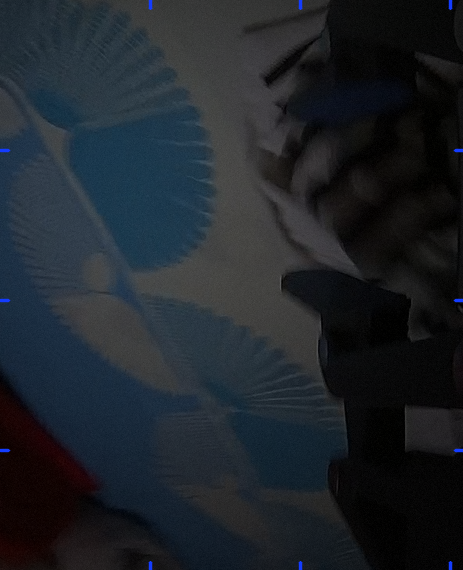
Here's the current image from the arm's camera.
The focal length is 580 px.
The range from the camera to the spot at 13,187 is 51.5cm.
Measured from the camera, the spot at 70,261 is 54.5cm away.
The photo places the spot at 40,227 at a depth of 53.5cm.
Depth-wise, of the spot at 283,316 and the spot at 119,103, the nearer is the spot at 119,103.
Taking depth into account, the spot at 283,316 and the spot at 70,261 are 22.4cm apart.
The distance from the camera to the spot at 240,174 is 36.3cm.
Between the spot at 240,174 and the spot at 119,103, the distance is 9.7cm.
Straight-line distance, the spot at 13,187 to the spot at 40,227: 4.6cm.
